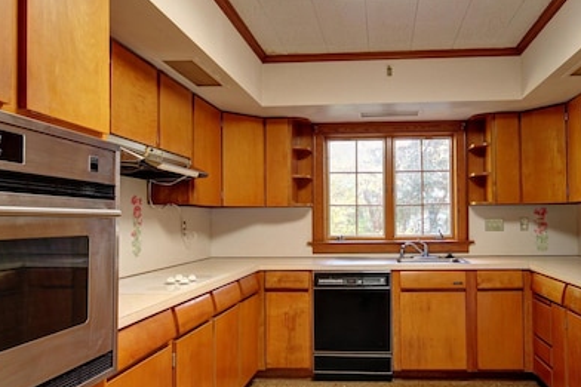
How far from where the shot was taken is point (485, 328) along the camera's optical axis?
3058 mm

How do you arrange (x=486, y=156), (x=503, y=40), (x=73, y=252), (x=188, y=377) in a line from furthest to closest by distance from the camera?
(x=486, y=156)
(x=503, y=40)
(x=188, y=377)
(x=73, y=252)

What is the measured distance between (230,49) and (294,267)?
5.29 feet

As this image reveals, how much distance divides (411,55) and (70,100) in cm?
248

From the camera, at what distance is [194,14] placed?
7.21 feet

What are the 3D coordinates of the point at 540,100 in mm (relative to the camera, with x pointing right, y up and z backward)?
(1831, 686, -2962)

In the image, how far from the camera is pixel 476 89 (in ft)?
10.0

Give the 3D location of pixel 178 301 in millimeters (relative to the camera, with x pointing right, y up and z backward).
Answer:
(-491, -493, -2104)

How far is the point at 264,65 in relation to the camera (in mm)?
3374

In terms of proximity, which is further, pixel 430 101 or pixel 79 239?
pixel 430 101

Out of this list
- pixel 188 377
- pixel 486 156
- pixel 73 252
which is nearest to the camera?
pixel 73 252

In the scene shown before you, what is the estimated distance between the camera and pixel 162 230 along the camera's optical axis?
10.4 ft

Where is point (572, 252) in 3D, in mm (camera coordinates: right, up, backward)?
(2443, -515, -3459)

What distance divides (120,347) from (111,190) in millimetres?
592

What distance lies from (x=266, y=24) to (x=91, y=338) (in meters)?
2.14

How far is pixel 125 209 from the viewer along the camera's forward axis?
8.89 ft

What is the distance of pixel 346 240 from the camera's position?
3.91 metres

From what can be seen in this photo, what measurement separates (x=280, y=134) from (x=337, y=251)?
115 centimetres

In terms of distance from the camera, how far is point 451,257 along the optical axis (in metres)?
3.52

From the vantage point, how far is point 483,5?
2.40 meters

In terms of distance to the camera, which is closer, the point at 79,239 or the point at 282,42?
the point at 79,239

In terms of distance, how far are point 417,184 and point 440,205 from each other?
0.94 ft
